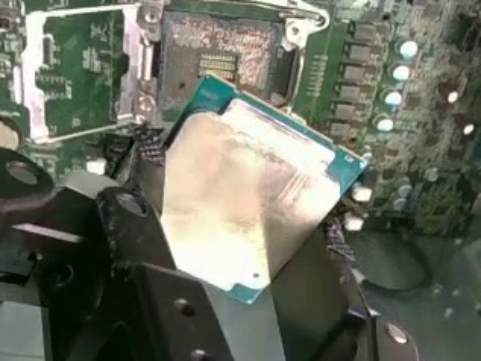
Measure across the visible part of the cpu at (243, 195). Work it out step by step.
Real span ≈ 4.2 cm
Endpoints: (165, 155), (312, 231)
Span in the image = sqrt((312 - 165)^2 + (231 - 155)^2) = 165 px
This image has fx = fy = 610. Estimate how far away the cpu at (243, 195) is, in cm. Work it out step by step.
Depth = focal length * real span / span in the image = 610 * 4.2 / 165 = 15.5 cm
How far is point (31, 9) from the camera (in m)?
0.293
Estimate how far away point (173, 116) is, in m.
0.321
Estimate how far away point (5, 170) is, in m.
0.100
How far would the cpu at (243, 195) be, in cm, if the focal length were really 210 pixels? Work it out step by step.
Depth = focal length * real span / span in the image = 210 * 4.2 / 165 = 5.3 cm
